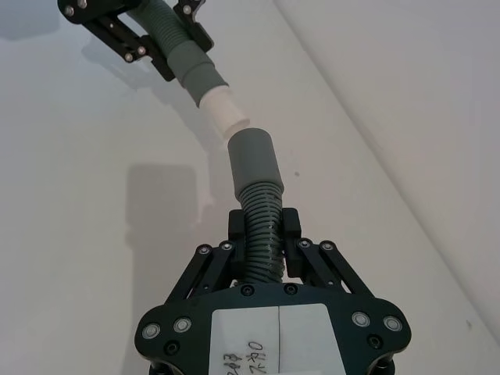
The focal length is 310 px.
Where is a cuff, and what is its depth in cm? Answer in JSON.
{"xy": [251, 160], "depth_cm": 17.7}
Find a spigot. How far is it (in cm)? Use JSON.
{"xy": [223, 109], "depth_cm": 18.4}
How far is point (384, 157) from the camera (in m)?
0.459
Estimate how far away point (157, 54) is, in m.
0.199
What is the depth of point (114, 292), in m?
0.226
